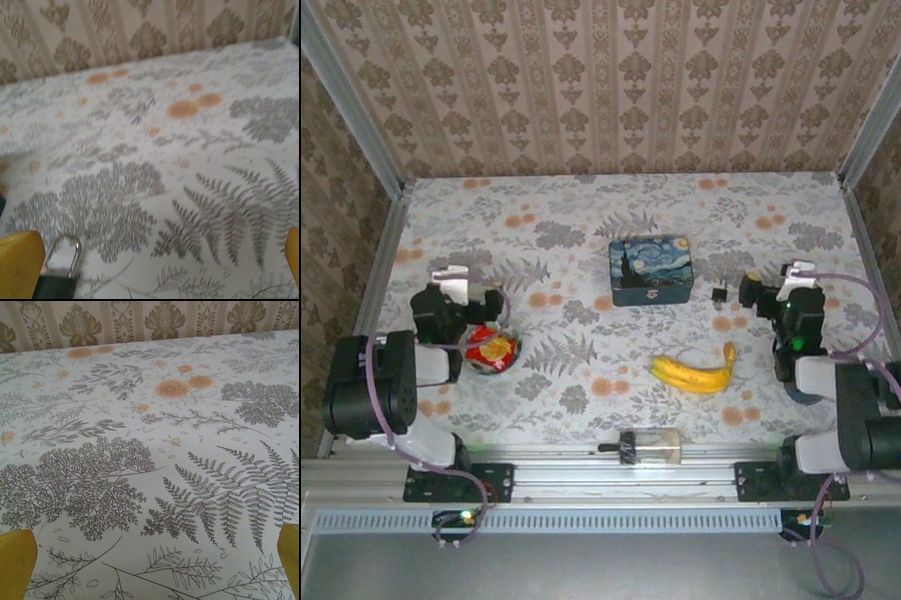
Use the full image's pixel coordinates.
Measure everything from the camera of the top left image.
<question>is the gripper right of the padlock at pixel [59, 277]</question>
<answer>yes</answer>
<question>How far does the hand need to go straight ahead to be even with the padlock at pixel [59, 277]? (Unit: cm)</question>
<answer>5.3 centimeters forward.</answer>
